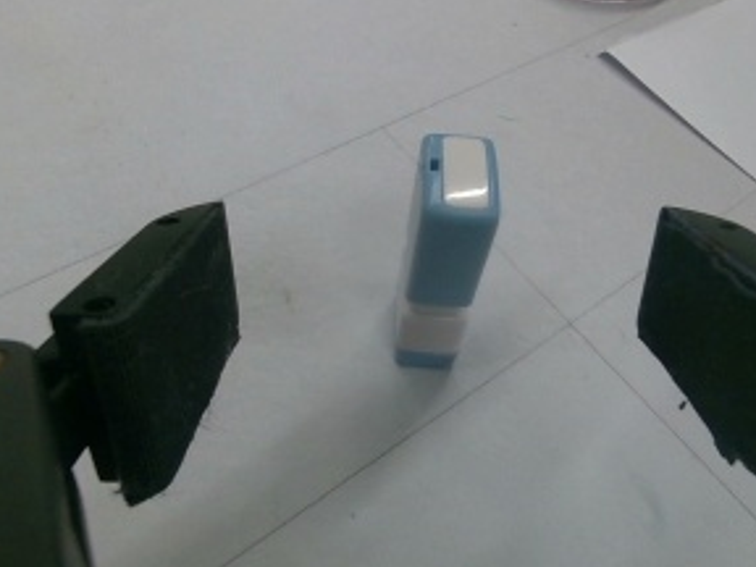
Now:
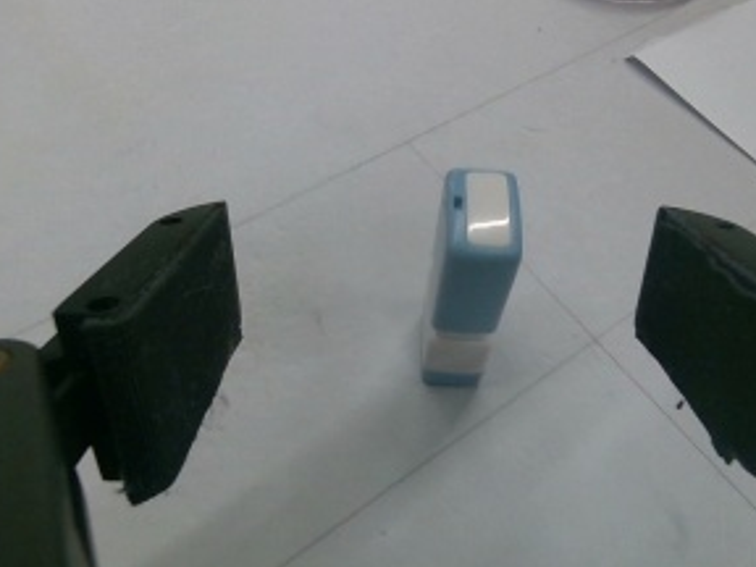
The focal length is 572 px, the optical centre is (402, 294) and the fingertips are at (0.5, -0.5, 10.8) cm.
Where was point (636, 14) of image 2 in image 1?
[609, 13]
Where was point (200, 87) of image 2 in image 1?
[170, 68]
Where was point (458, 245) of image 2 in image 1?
[435, 207]
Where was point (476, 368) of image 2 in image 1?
[450, 348]
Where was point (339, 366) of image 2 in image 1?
[310, 346]
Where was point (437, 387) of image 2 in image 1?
[410, 368]
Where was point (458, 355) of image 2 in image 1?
[432, 331]
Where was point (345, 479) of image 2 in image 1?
[315, 460]
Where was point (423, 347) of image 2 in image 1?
[397, 326]
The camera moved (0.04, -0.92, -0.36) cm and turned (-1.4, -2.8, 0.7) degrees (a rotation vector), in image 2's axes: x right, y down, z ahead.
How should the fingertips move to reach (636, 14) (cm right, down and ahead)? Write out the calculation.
Match in image 1: (609, 13)
Lens distortion: small
Without the rotation = (609, 13) rotated by (1.4, 2.8, -0.7) degrees = (640, -13)
Parallax in y = -13 - 14 = -27 px
Pixels from centre = -13 - 294 = -307 px
Depth = (focal length · move down - pixels from centre · move ahead) / parallax = (572 · (-0.92) - (-307) · (-0.36)) / (-27) = (-526.24 - 110.52) / (-27) = -636.76 / (-27) = 23.6 cm
Right of the camera ≈ 9.8 cm
Down from the camera ≈ -11.7 cm
From the fingertips = (right, down, depth) - fingertips = (9.8, -11.7, 23.6) - (0.5, -0.5, 10.8) = (9.3, -11.2, 12.8) cm
Between the fingers? no
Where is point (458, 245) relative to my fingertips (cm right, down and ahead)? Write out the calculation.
Match in image 1: (435, 207)
Lens distortion: small
Without the rotation = (435, 207) rotated by (1.4, 2.8, -0.7) degrees = (462, 192)
Parallax in y = 192 - 245 = -53 px
Pixels from centre = 192 - 294 = -102 px
Depth = (focal length · move down - pixels from centre · move ahead) / parallax = (572 · (-0.92) - (-102) · (-0.36)) / (-53) = (-526.24 - 36.72) / (-53) = -562.96 / (-53) = 10.6 cm
Right of the camera = (x - centre x) · depth / focal length = (458 - 402) · 10.6 / 572 = 1.0 cm
Down from the camera = (y - centre y) · depth / focal length = (245 - 294) · 10.6 / 572 = -0.9 cm
From the fingertips = (right, down, depth) - fingertips = (1.0, -0.9, 10.6) - (0.5, -0.5, 10.8) = (0.5, -0.4, -0.2) cm
Between the fingers? yes
